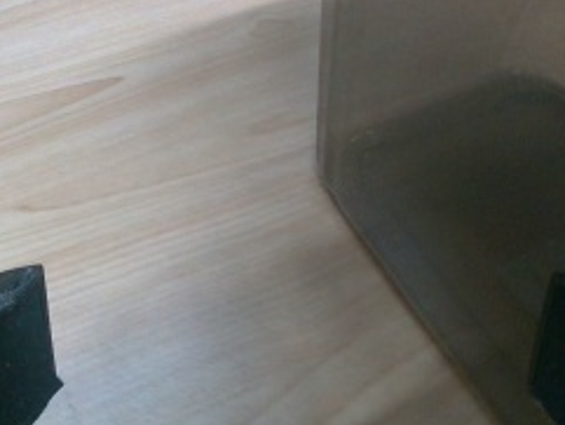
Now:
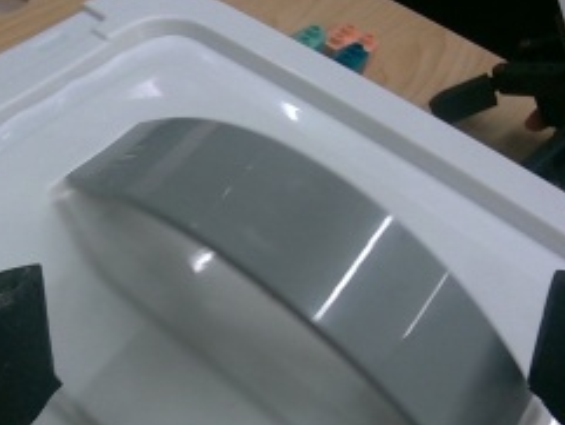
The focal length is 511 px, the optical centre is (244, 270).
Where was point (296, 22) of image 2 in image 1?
out of view
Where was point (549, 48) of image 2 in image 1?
out of view
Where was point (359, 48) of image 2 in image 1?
out of view
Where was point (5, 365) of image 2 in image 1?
on the gripper
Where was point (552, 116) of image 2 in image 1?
out of view
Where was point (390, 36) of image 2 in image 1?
out of view
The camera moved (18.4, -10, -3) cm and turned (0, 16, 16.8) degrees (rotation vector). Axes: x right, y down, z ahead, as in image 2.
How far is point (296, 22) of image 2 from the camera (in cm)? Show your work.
Same point in image 1: out of view, so can't triangulate
Depth by eye ≈ 41.3 cm
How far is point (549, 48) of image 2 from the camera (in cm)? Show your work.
Same point in image 1: out of view, so can't triangulate
Depth by eye ≈ 31.5 cm
